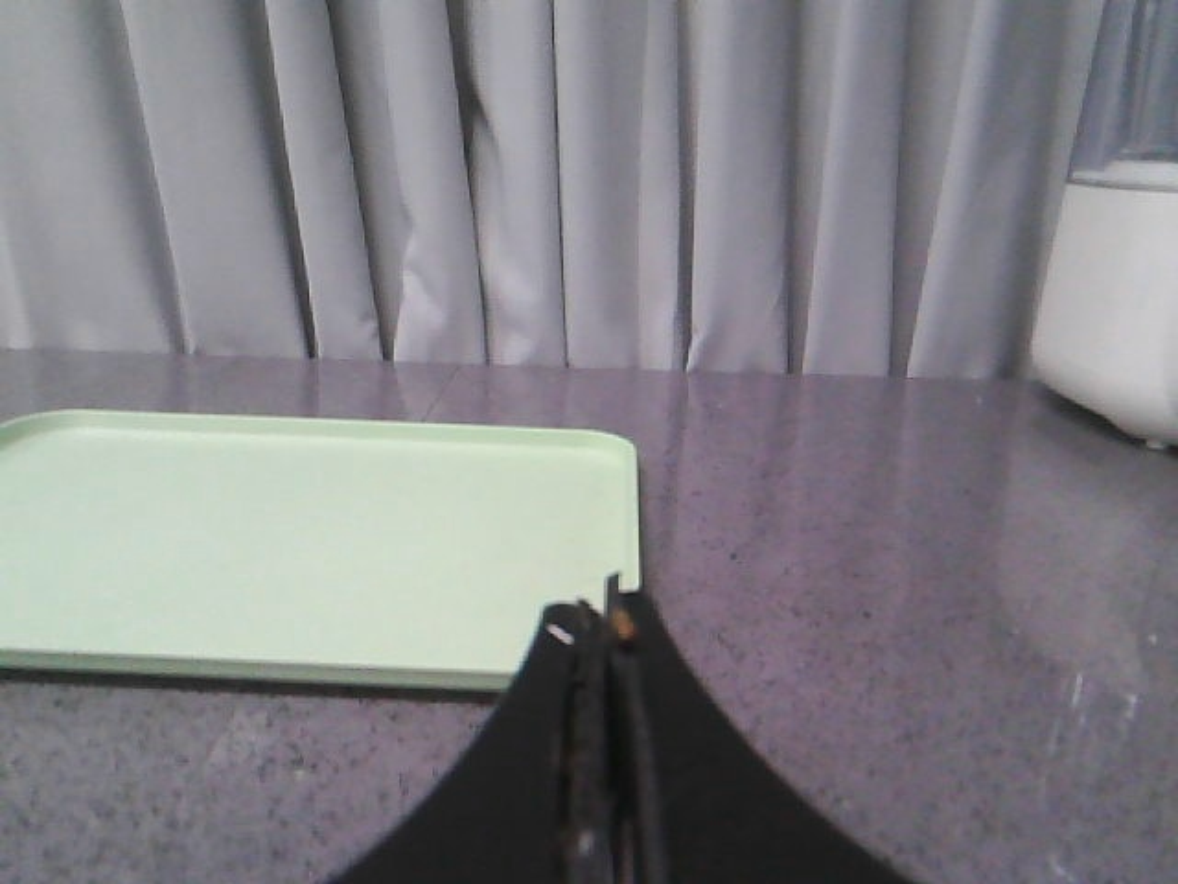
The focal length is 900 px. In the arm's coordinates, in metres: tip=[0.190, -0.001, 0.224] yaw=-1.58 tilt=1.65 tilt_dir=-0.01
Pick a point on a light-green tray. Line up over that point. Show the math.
Light-green tray: pixel (297, 542)
Going straight down, the gripper lands: below the picture
Gap right in the picture ≈ -0.140 m
Gap up in the picture ≈ 0.282 m
Picture right, in the arm's axes = (cos(yaw), sin(yaw)) = (cos(-1.58), sin(-1.58)) = (-0.009, -1.000)
Picture up, in the arm's axes = (-sin(yaw), cos(yaw)) = (1.000, -0.009)
Move = gap right × picture right + gap up × picture up = -0.140 × (-0.009, -1.000) + 0.282 × (1.000, -0.009) = (0.283, 0.137) m
New position = tip + move = (0.190, -0.001) + (0.283, 0.137) = (0.473, 0.136) m
Distance to move = √(0.283² + 0.137²) = 0.314 m
Lined up before moving (within 0.02 m)? 0.314 ≥ 0.02, so no
